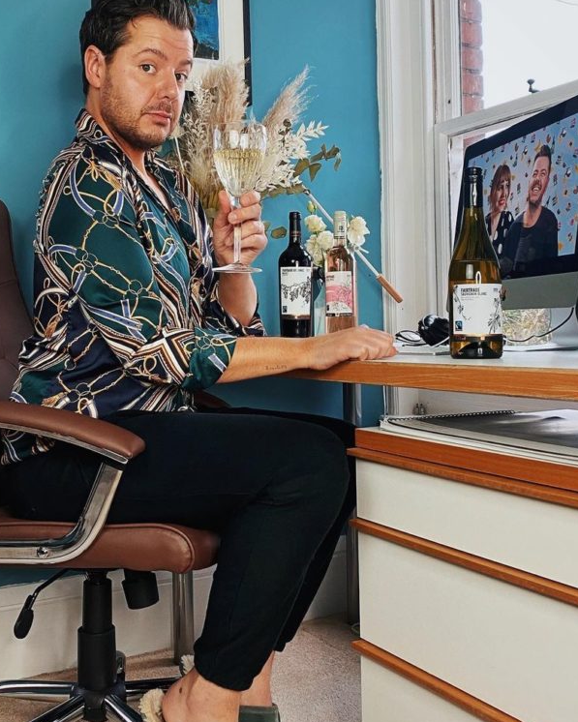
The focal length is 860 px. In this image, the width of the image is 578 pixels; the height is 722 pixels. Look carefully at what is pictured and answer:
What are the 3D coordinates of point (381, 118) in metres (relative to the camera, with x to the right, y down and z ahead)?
(0.27, -0.71, 2.56)

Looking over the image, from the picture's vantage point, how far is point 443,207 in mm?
2546

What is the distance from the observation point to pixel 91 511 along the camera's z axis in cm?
130

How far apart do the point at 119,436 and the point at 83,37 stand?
35.0 inches

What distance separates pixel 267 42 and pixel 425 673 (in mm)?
1756

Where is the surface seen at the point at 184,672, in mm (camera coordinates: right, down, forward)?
(-217, 647, 1749)

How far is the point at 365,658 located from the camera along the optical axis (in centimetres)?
140

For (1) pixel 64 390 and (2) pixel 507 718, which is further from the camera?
(1) pixel 64 390

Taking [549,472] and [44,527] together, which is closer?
[549,472]

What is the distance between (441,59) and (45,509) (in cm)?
184

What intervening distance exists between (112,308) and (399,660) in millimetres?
718

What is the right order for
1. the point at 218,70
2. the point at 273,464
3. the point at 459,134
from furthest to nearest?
the point at 459,134, the point at 218,70, the point at 273,464

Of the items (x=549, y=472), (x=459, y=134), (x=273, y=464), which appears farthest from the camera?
(x=459, y=134)

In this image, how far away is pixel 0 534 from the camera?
135 centimetres

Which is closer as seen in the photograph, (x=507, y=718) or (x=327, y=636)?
(x=507, y=718)

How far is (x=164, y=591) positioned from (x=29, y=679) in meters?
0.43

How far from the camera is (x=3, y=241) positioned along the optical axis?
69.5 inches

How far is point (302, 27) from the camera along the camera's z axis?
2436 millimetres

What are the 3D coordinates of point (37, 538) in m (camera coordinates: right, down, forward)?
(-0.40, 0.28, 1.34)

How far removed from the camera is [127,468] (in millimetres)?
1354

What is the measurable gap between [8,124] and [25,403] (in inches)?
34.7

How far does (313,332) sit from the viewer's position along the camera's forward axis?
80.6 inches

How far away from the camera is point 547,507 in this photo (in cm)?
107
